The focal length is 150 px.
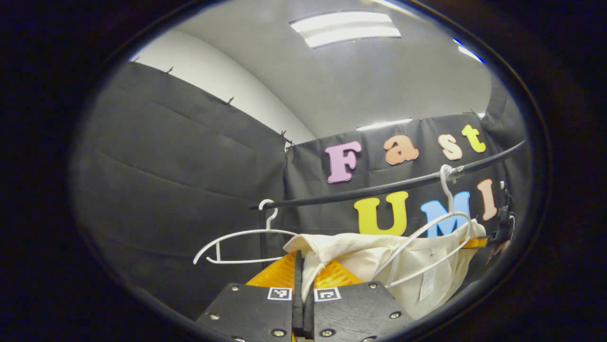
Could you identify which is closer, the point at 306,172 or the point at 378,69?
the point at 306,172

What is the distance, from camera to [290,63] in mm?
1786

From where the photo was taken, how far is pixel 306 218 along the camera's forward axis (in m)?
0.935

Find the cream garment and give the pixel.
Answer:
(375, 256)

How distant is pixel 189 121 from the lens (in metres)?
0.692

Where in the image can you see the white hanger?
(449, 195)

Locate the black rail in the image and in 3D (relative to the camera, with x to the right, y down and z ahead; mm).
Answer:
[379, 187], at (145, 32, 260)

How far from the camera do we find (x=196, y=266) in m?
0.448

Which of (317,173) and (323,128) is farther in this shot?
(323,128)

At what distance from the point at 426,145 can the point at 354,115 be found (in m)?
2.120

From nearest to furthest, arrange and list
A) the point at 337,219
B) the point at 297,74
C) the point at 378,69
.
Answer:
the point at 337,219 → the point at 378,69 → the point at 297,74

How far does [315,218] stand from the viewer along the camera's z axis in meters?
0.909

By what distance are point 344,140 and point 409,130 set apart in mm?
529

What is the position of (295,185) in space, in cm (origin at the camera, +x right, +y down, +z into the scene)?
(-6.1, 10.6, 115.8)

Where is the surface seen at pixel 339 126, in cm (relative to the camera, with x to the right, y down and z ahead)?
(75.5, -108.2, 292.8)

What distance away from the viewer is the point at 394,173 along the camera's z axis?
81.4cm

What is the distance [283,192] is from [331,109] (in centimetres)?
217.9

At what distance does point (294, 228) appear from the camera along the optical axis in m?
0.933

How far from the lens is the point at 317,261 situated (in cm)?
10.5

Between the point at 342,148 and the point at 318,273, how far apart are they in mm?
1109
